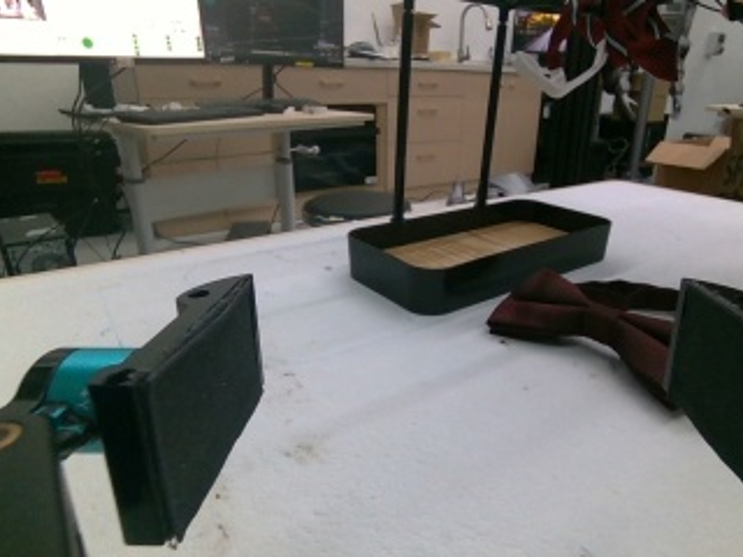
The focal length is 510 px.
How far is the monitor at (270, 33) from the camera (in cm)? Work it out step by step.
Actual size ≈ 50.5 cm
Endpoints: (205, 33), (342, 33)
Apparent size = 342 − 205 = 137 px
Distance = focal length × actual size ÷ apparent size = 510 × 50.5 ÷ 137 = 188.0 cm
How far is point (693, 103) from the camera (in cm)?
384.0
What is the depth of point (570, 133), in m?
2.163
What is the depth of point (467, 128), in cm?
328.9
